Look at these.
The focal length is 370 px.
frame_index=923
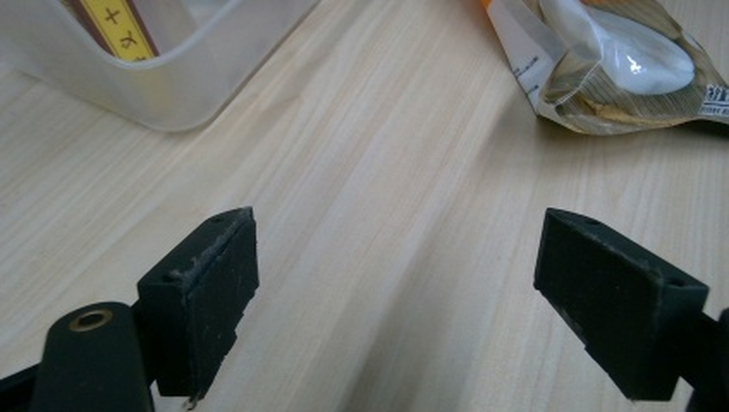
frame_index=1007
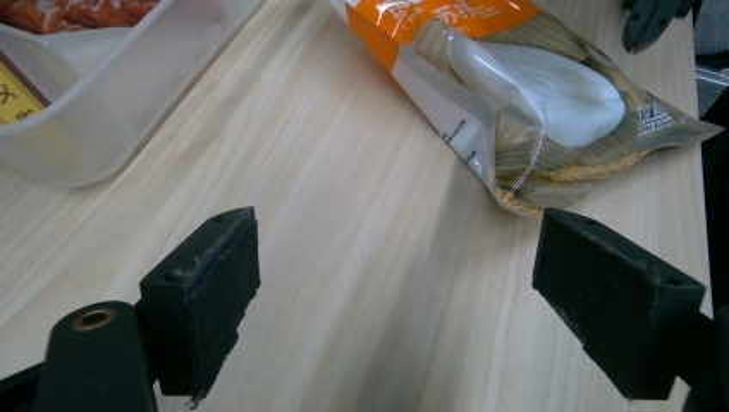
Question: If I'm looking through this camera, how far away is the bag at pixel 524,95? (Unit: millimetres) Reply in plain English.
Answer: The bag at pixel 524,95 lies at roughly 154mm from the camera.

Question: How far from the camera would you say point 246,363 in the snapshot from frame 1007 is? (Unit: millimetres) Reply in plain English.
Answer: The camera sees point 246,363 in the snapshot from frame 1007 at a depth of 139mm.

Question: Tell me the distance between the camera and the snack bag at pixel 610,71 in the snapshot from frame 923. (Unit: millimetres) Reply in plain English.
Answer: The distance from the camera to the snack bag at pixel 610,71 in the snapshot from frame 923 is 165mm.

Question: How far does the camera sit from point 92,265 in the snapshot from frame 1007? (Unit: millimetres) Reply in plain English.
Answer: Along the camera's viewing axis, point 92,265 in the snapshot from frame 1007 is 155mm out.

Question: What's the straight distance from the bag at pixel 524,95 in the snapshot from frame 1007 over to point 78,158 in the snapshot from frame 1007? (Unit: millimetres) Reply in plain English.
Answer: The Euclidean distance from the bag at pixel 524,95 in the snapshot from frame 1007 to point 78,158 in the snapshot from frame 1007 measures 183mm.

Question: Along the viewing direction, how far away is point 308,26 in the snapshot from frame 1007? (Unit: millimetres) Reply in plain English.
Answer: The range from the camera to point 308,26 in the snapshot from frame 1007 is 231mm.

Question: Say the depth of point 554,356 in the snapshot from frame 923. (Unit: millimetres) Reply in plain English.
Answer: The distance from the camera to point 554,356 in the snapshot from frame 923 is 144mm.

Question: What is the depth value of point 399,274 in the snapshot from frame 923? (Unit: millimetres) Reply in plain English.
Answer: Point 399,274 in the snapshot from frame 923 lies at roughly 158mm from the camera.

